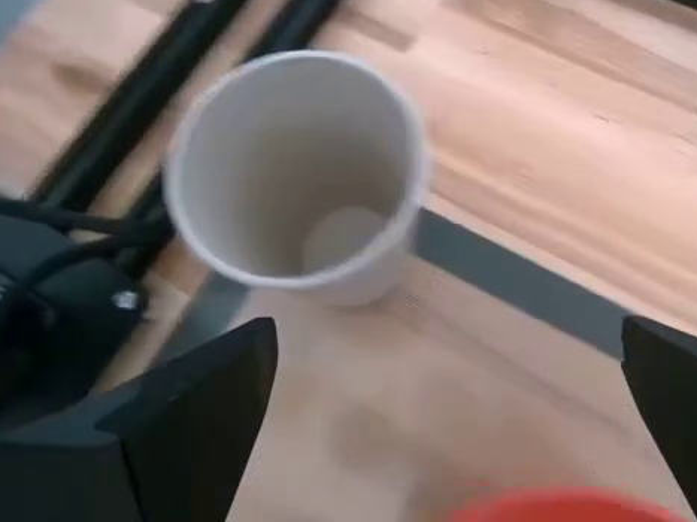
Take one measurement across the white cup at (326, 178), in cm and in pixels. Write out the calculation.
True size: about 8.5 cm
Opposite edges: (176, 136), (421, 205)
Apparent size = sqrt((421 - 176)^2 + (205 - 136)^2) = 255 px
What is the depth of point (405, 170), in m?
0.190
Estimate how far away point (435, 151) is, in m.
0.274
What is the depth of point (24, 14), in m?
0.332
